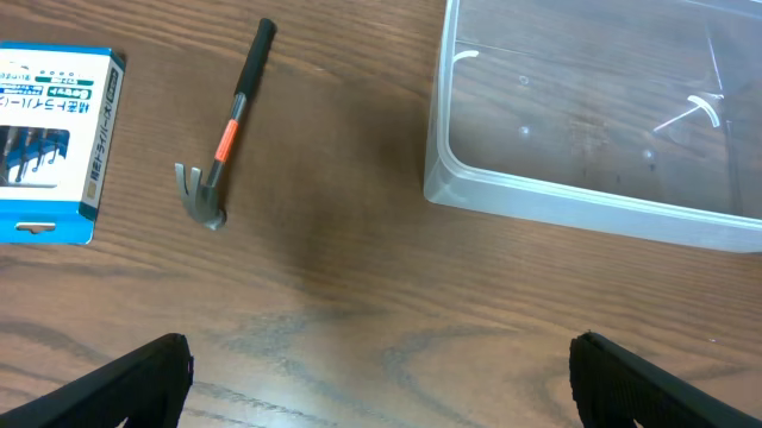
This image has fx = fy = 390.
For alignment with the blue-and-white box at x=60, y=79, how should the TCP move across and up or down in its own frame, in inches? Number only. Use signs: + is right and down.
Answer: (-9.4, -1.5)
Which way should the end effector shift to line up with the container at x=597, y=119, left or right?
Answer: right
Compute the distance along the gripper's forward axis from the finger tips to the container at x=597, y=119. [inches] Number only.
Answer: 11.4
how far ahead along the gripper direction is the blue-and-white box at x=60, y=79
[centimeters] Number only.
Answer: 22.7
